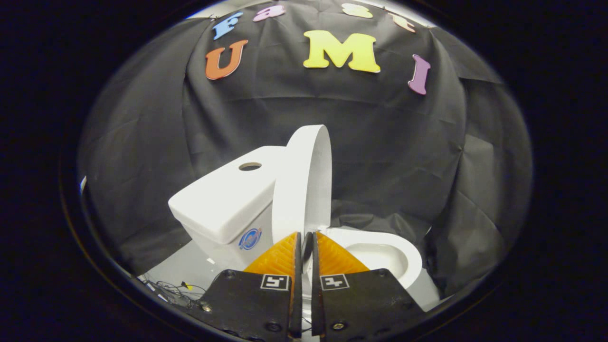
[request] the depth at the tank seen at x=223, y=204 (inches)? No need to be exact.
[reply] Around 7 inches.
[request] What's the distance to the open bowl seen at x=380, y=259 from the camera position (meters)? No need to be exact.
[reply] Roughly 0.45 meters from the viewpoint.
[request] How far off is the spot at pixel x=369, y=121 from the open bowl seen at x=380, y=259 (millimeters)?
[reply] 777 millimeters
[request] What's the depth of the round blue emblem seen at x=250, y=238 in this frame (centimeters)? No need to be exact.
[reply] Roughly 20 centimeters.
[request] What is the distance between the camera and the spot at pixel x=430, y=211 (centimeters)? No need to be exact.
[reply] The camera is 85 centimeters from the spot at pixel x=430, y=211.
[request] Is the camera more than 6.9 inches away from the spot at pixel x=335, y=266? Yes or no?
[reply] no
